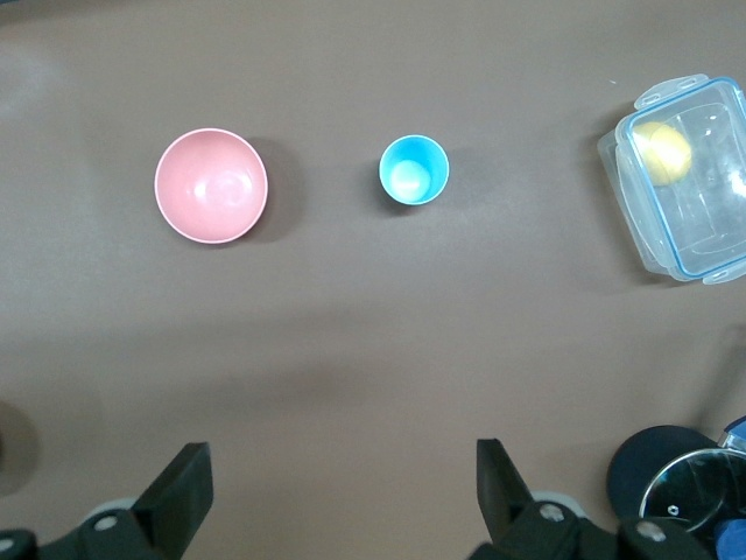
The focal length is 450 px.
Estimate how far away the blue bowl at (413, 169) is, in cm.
56.7
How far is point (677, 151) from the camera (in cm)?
51.1
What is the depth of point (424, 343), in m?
0.59
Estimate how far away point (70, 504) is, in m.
0.61
